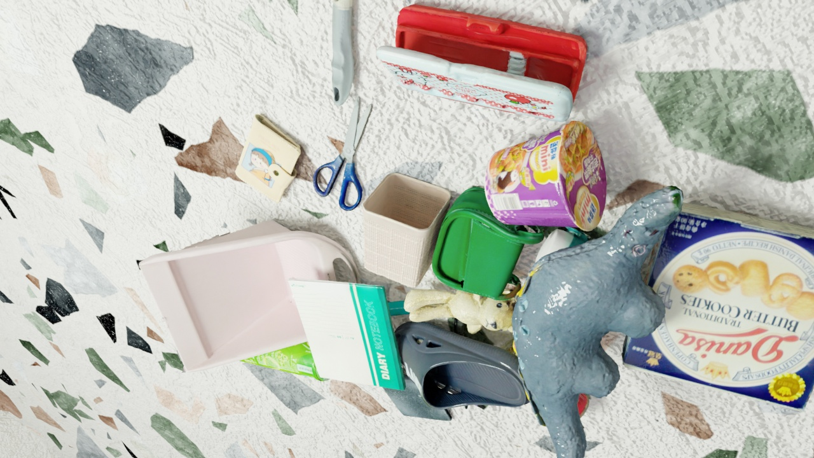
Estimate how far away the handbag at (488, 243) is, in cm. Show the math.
Edges: (484, 191), (434, 273)
Physical size ~ 11.9 cm
Apparent size = sqrt((484 - 434)**2 + (273 - 191)**2) = 96 px
Focal length ~ 580 px
Distance = focal length * physical size / apparent size = 580 * 11.9 / 96 = 71.9 cm
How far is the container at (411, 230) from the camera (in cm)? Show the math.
Edges: (414, 177), (383, 276)
Physical size ~ 13.3 cm
Apparent size = sqrt((414 - 383)**2 + (276 - 177)**2) = 104 px
Distance = focal length * physical size / apparent size = 580 * 13.3 / 104 = 74.2 cm
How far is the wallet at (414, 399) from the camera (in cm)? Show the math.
Edges: (404, 381), (450, 419)
Physical size ~ 10.1 cm
Apparent size = sqrt((450 - 404)**2 + (419 - 381)**2) = 60 px
Distance = focal length * physical size / apparent size = 580 * 10.1 / 60 = 97.6 cm
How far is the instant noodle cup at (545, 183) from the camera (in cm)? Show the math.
Edges: (485, 176), (605, 176)
Physical size ~ 12.8 cm
Apparent size = 605 - 485 = 120 px
Distance = focal length * physical size / apparent size = 580 * 12.8 / 120 = 61.9 cm
